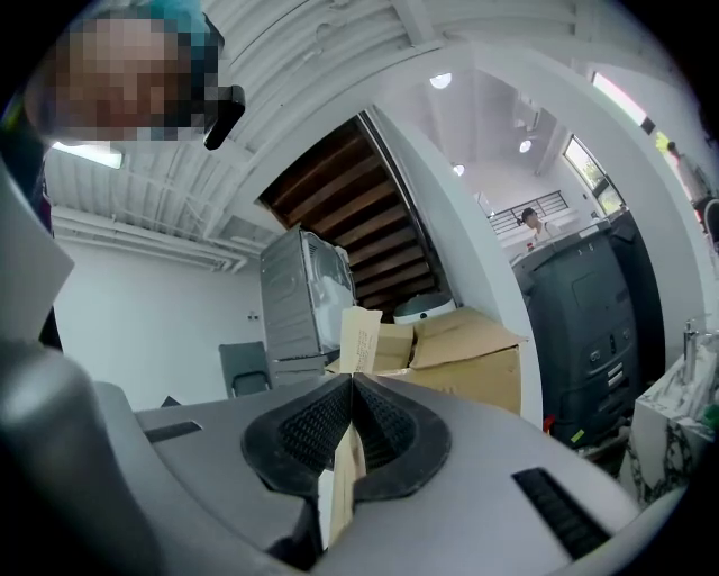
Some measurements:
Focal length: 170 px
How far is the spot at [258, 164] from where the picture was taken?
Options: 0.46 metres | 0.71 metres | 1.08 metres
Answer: 1.08 metres
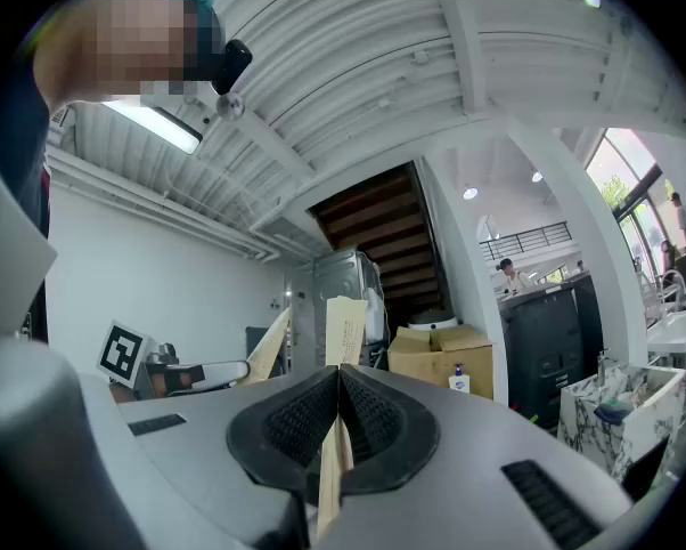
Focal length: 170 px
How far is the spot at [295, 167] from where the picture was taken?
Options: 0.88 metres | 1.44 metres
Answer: 1.44 metres
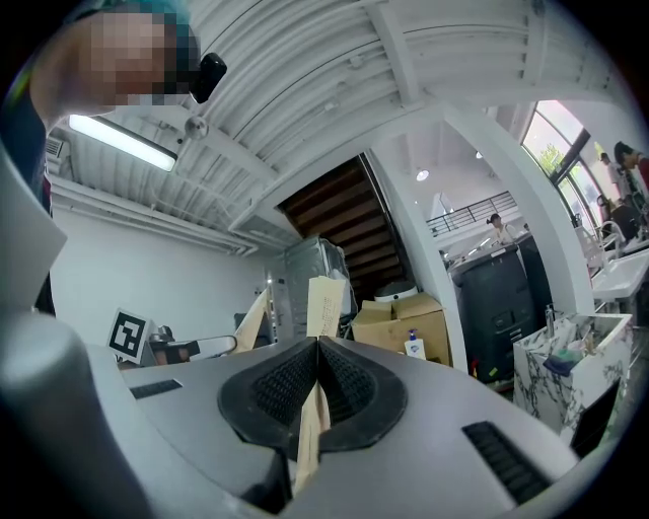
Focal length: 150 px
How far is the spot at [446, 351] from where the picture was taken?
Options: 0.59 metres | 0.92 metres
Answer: 0.59 metres
